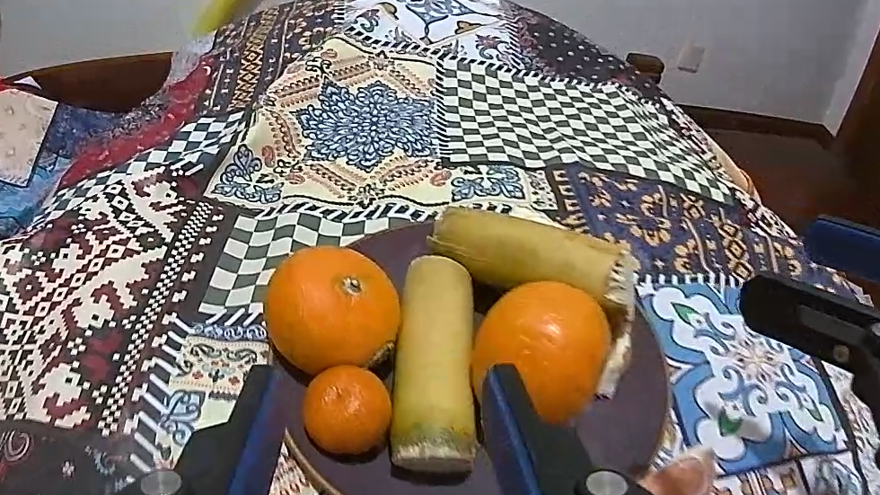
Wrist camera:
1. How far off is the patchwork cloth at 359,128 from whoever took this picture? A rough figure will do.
448 mm
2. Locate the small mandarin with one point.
347,409
